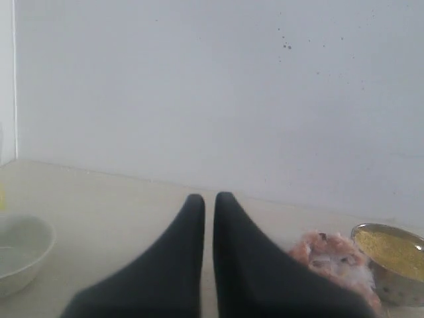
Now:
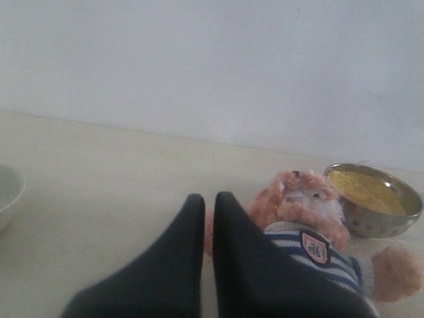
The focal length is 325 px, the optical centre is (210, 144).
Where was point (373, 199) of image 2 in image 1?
[404, 263]
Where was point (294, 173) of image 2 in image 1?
[321, 235]
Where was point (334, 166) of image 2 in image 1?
[361, 226]
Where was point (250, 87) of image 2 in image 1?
[272, 142]
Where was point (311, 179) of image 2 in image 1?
[338, 243]
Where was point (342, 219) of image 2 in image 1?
[373, 287]
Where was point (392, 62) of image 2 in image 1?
[415, 121]
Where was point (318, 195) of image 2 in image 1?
[346, 259]
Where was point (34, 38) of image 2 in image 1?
[71, 95]
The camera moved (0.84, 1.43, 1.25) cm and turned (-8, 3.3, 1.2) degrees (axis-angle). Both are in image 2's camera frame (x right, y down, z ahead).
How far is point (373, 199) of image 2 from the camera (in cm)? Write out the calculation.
Match in image 1: (404, 263)
Lens distortion: small
Corrected for the turn = (404, 263) rotated by (8, -3.3, -1.2) degrees = (374, 207)
Parallax in y = 207 - 199 = 8 px, too small to triangulate
Depth by eye ≈ 51.0 cm
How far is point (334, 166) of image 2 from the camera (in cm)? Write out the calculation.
Match in image 1: (361, 226)
Lens distortion: small
Corrected for the turn = (361, 226) rotated by (8, -3.3, -1.2) degrees = (337, 175)
Parallax in y = 175 - 166 = 9 px, too small to triangulate
Depth by eye ≈ 54.0 cm
